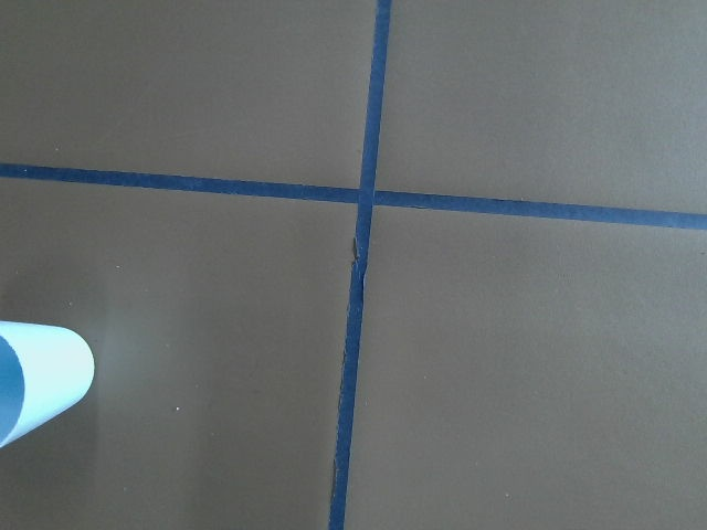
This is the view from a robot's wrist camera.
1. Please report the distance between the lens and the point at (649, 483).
0.330 meters
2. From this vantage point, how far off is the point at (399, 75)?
0.353 meters
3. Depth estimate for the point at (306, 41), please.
0.359 meters
